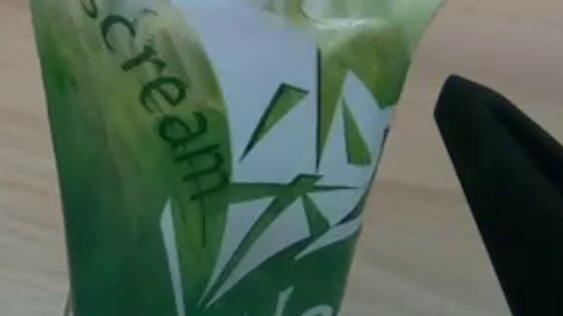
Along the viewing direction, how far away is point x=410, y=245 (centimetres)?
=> 25.8 cm
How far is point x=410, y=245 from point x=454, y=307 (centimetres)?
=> 2.8 cm
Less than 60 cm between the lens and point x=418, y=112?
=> yes
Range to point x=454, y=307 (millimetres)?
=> 240 mm
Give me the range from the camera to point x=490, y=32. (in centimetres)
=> 38.8 cm
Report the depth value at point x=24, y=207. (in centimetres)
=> 24.1 cm
